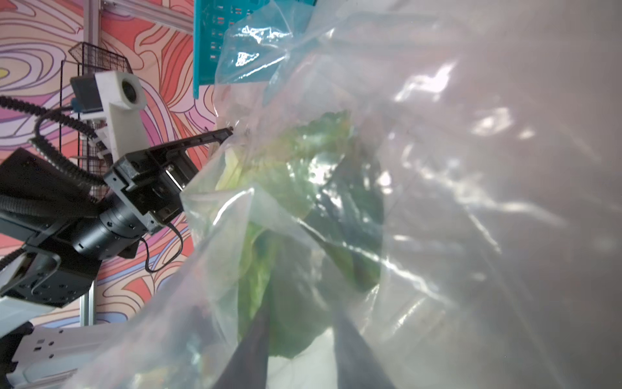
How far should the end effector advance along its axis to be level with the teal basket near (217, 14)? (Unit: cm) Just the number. 15.9
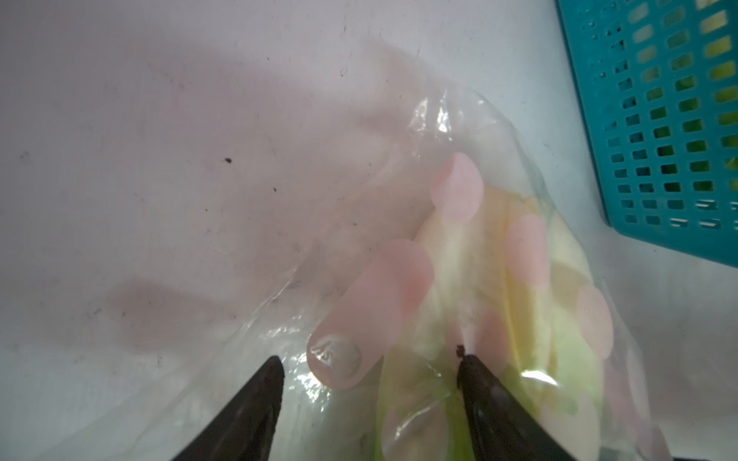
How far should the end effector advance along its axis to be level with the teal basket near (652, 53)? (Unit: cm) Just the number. 10.8
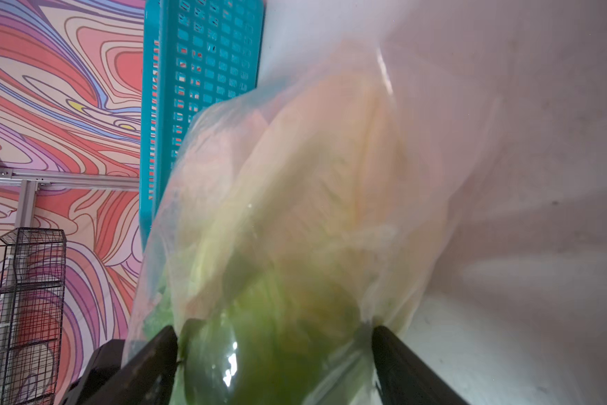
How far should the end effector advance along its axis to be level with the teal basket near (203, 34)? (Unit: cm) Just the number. 21.0
